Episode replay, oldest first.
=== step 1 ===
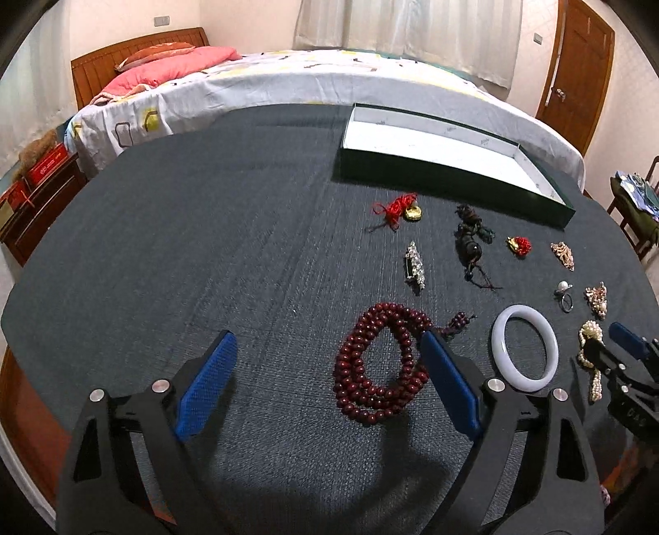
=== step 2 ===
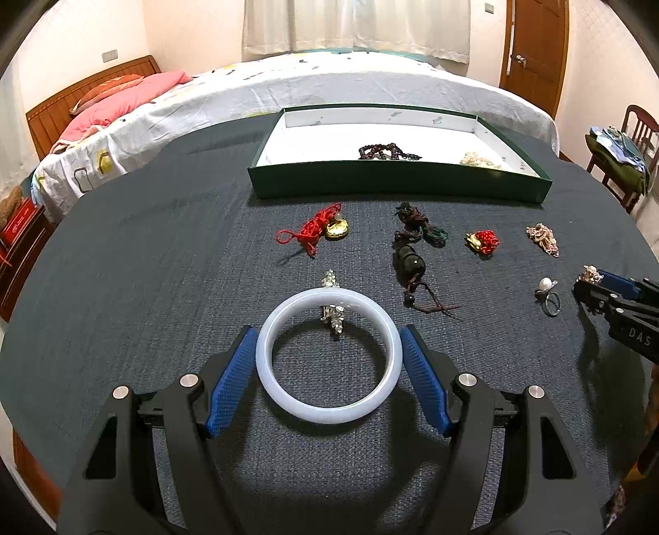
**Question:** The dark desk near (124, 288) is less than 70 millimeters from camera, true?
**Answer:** nope

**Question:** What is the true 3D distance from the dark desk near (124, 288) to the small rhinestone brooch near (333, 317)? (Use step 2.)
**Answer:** ~183 millimeters

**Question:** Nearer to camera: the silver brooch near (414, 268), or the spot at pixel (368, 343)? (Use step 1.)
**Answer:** the spot at pixel (368, 343)

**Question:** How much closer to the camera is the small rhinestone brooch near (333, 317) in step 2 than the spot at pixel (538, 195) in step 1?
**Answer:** 76 millimeters

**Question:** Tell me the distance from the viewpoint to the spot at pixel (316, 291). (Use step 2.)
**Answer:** ~130 millimeters

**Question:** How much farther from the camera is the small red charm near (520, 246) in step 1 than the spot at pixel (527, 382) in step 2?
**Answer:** 90 millimeters

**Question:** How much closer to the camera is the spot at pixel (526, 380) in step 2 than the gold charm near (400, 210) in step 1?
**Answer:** 106 millimeters

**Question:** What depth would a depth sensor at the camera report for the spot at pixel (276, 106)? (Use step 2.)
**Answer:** ~483 millimeters

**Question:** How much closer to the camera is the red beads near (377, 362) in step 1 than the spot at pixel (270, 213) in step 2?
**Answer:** 75 millimeters

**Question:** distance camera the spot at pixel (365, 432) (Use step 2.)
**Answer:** ~105 millimeters

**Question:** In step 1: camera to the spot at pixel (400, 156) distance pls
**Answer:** ~230 millimeters

